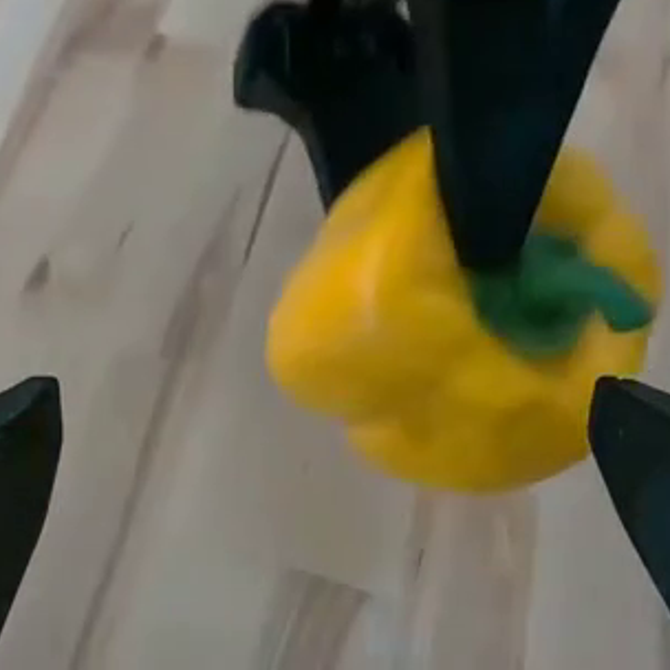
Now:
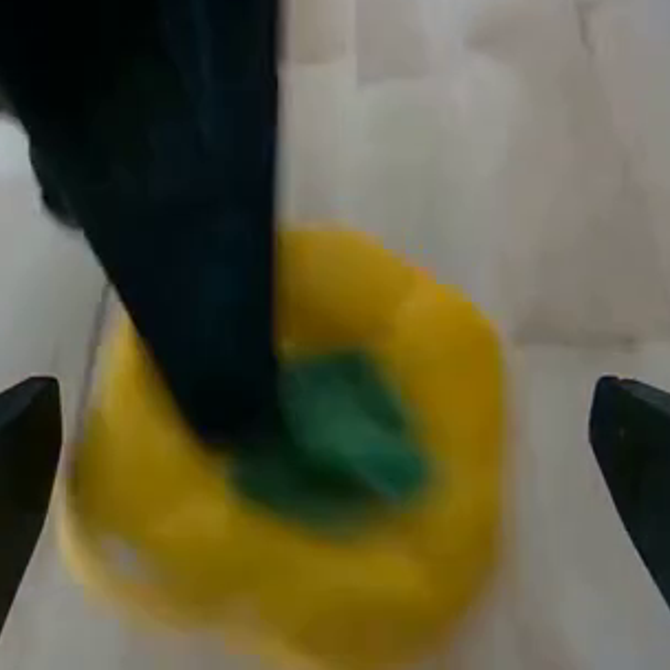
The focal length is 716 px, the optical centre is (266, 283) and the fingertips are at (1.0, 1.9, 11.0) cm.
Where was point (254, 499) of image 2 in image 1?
[486, 322]
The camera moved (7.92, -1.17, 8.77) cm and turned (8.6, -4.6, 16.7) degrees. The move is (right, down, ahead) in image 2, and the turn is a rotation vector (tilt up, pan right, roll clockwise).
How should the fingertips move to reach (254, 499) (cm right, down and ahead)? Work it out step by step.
Same point in image 1: (486, 322)
Lens distortion: small
Corrected for the turn = (486, 322) rotated by (-8.6, 4.6, -16.7) degrees = (571, 356)
Shift in x = 571 - 254 = 317 px
Pixels from centre = 571 - 266 = 305 px
Depth = (focal length * move right - pixels from centre * move ahead) / shift = (716 * 7.92 - 305 * 8.77) / 317 = (5670.72 - 2674.85) / 317 = 2995.87 / 317 = 9.5 cm
Right of the camera = (x - centre x) * depth / focal length = (254 - 266) * 9.5 / 716 = -0.2 cm
Down from the camera = (y - centre y) * depth / focal length = (499 - 283) * 9.5 / 716 = 2.9 cm
From the fingertips = (right, down, depth) - fingertips = (-0.2, 2.9, 9.5) - (1.0, 1.9, 11.0) = (-1.2, 1.0, -1.5) cm
Between the fingers? yes
